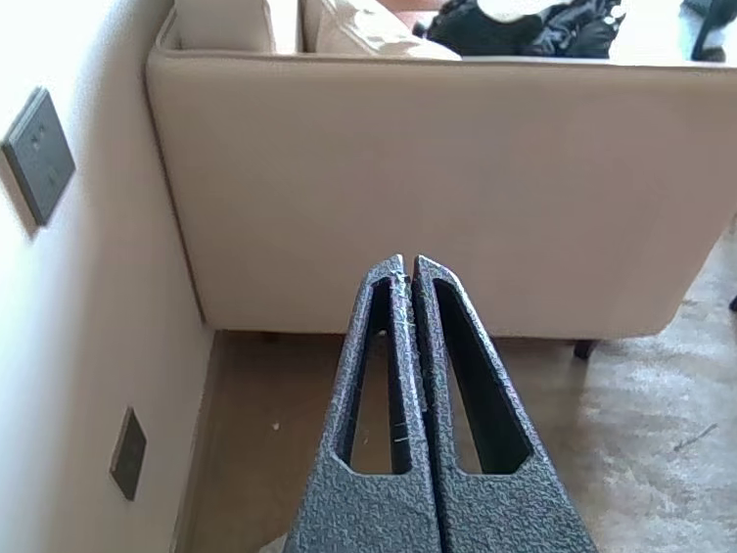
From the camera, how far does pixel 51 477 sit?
21.50 inches

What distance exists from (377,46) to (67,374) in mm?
625

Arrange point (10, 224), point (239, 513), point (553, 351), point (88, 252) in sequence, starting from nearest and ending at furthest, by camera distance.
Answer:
1. point (10, 224)
2. point (88, 252)
3. point (239, 513)
4. point (553, 351)

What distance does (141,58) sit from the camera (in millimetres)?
784

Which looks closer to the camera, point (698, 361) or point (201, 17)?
point (201, 17)

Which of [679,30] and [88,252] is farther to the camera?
[679,30]

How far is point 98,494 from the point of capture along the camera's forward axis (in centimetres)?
65.5

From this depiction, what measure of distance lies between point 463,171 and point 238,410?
2.081ft

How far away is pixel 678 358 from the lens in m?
1.32

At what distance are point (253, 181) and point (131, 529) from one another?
483 millimetres

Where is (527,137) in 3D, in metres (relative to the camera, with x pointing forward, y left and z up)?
(0.854, -0.206, 0.181)

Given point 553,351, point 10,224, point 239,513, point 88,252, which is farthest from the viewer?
point 553,351

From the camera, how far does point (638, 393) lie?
4.140 ft

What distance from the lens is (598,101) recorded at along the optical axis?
81.9 cm

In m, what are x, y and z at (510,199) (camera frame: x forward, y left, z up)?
(0.928, -0.201, 0.109)

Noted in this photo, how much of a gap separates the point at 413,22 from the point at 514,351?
73.7 cm

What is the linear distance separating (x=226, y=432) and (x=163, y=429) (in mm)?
286

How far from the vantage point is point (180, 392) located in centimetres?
99.5

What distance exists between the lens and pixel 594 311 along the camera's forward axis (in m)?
1.12

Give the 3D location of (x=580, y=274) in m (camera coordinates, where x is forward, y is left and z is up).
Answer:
(1.045, -0.342, 0.002)

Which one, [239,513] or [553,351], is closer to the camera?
[239,513]

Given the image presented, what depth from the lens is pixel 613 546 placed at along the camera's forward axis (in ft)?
3.44

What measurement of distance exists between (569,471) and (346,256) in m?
0.56
